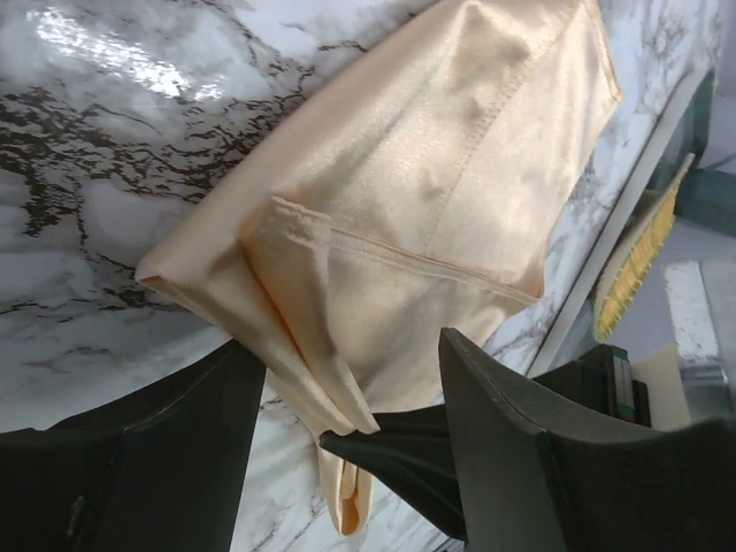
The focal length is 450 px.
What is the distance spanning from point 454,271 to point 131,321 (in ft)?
0.575

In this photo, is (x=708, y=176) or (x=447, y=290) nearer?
(x=447, y=290)

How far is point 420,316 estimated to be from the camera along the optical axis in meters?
0.252

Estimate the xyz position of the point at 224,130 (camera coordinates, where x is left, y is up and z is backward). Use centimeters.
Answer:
(4.0, 4.2, -12.4)

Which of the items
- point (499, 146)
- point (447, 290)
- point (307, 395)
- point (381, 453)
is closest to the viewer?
point (307, 395)

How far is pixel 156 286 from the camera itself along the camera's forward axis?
11.7 cm

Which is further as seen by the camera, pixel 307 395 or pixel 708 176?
pixel 708 176

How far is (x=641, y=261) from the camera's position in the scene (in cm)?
56.9

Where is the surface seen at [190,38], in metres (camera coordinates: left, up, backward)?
(0.043, 0.058, -0.107)

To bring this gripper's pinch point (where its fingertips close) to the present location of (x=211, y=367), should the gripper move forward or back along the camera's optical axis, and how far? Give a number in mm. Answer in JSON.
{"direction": "back", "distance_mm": 44}

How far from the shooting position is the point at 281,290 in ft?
0.418

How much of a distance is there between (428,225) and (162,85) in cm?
13.6

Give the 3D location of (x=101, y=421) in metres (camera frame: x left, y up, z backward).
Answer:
(0.045, -0.023, -0.074)

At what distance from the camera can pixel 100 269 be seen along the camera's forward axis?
11.6 cm

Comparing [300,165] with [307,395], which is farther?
[307,395]

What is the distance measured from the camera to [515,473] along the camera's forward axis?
0.072 meters

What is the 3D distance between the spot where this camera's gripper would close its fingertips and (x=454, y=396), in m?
0.041

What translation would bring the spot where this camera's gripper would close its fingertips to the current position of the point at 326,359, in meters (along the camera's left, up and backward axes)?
(0.009, -0.007, -0.002)

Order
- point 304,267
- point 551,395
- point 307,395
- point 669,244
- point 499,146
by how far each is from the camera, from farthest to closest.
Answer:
point 669,244 → point 499,146 → point 307,395 → point 304,267 → point 551,395

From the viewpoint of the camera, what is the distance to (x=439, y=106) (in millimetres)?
182

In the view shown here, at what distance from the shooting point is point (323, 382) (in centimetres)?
16.1

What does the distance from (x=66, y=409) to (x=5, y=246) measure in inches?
2.04

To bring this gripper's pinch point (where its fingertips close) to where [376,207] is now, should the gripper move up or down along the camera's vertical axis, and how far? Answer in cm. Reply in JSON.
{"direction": "up", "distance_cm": 4.8}

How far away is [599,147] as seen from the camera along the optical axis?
0.363m

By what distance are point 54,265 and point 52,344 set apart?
2.3cm

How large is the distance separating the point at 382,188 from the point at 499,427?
0.117 metres

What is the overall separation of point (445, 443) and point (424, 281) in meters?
0.087
